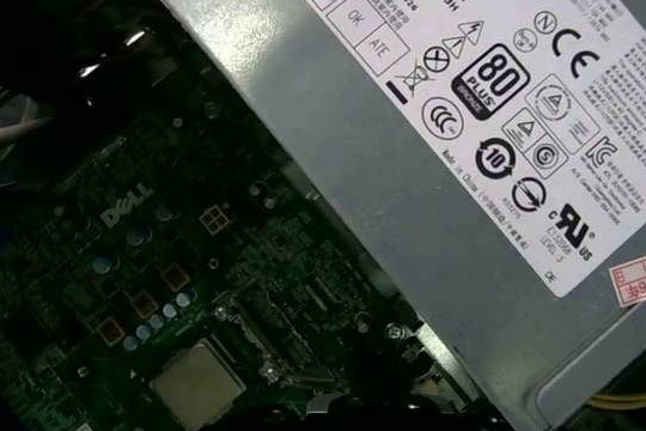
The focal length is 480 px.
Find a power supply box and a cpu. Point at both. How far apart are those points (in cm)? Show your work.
Power supply box: at (439, 178), depth ≈ 7.9 cm
Cpu: at (196, 384), depth ≈ 20.8 cm
Gap in the image plane ≈ 12.3 cm
Depth gap = 20.8 - 7.9 = 12.9 cm
Distance = √(gap in the image plane² + depth gap²) = √(12.3² + 12.9²) = 17.8 cm
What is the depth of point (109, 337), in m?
0.208
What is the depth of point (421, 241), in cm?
7.8
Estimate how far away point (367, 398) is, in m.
0.215
